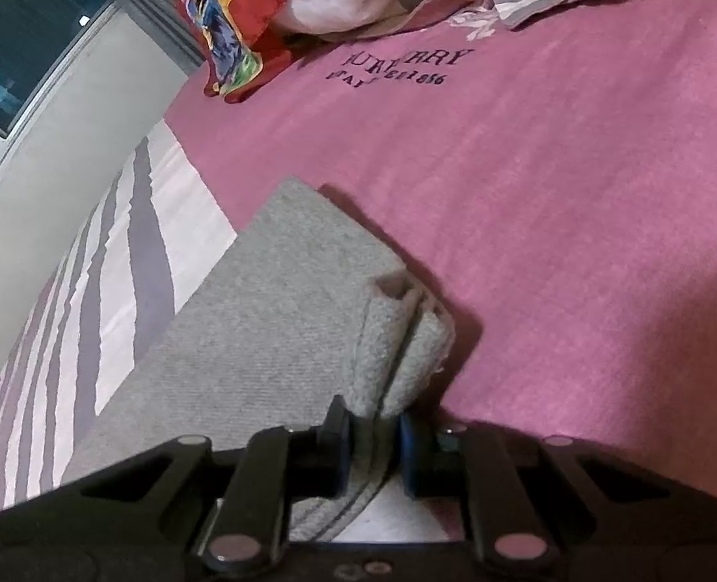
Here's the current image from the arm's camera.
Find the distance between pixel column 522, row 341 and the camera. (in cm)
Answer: Approximately 13.6 cm
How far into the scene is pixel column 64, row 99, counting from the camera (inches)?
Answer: Approximately 60.7 in
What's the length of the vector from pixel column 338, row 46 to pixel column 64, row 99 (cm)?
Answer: Approximately 170.1 cm
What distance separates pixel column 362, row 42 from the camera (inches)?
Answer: Approximately 15.5 in
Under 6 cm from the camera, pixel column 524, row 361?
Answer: No
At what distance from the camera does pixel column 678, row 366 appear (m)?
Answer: Approximately 0.100 m
